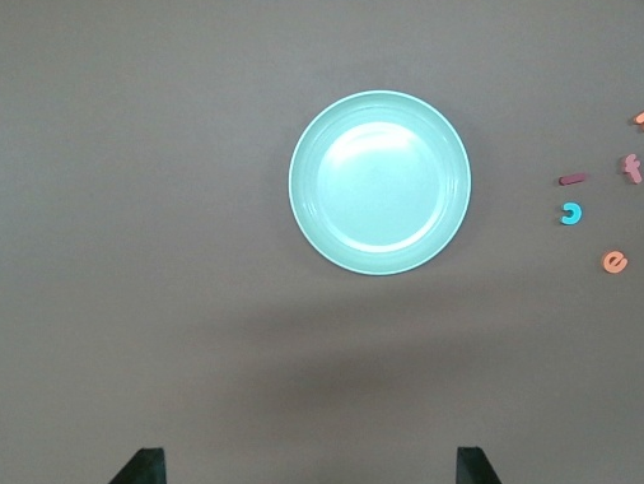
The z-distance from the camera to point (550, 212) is fifty-five centimetres.
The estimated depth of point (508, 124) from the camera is fifty-five centimetres.
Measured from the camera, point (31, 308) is sixty centimetres away.
